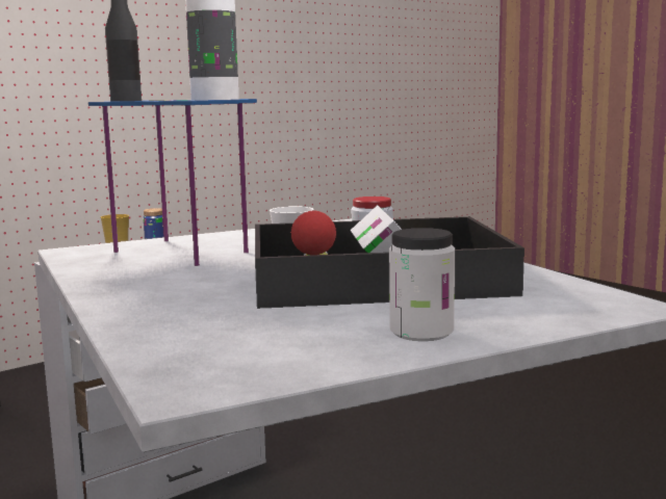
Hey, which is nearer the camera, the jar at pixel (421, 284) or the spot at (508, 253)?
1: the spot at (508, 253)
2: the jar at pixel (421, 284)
2
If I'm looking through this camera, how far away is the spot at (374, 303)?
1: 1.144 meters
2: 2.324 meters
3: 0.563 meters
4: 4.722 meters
1
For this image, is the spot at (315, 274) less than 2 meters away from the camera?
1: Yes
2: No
1
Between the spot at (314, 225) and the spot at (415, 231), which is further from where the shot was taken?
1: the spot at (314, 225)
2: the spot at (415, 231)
1
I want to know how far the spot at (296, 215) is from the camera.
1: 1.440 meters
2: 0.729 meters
1
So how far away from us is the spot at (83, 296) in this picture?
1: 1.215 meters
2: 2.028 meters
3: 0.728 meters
1
